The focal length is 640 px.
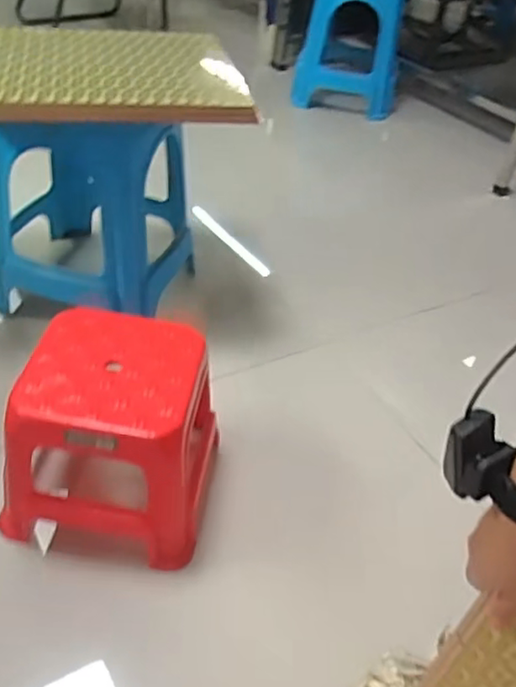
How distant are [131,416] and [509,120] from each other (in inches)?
70.10

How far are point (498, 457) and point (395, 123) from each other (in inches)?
78.36

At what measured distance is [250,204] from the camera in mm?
2082

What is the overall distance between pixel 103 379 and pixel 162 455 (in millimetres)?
129

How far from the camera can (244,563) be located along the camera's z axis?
1.010m

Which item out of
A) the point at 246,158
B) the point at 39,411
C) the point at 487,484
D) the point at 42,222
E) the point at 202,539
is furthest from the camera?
the point at 246,158

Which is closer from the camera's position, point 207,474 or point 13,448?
point 13,448

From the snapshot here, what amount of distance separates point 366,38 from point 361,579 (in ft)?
6.560

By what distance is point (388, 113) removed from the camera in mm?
2239

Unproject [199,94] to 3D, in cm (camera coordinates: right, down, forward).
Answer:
(-9.6, -40.3, 102.3)

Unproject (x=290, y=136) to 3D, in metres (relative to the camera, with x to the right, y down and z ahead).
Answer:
(0.106, -0.702, 2.167)

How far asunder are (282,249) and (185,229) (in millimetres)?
631

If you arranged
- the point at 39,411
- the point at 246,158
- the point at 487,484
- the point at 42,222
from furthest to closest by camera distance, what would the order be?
the point at 246,158 → the point at 42,222 → the point at 39,411 → the point at 487,484

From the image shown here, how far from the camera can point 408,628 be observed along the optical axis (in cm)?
98.5

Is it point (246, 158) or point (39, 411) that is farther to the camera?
point (246, 158)

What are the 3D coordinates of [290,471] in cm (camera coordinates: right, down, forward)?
(5.3, 22.1, 110.6)

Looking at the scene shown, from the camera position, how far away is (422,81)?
7.931 ft

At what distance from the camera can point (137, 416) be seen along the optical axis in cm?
79.5

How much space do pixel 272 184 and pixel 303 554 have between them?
4.363 ft

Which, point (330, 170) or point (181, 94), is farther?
point (330, 170)

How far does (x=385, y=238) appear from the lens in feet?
6.364

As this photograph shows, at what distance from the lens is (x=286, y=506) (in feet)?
3.512

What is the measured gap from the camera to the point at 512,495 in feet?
1.436
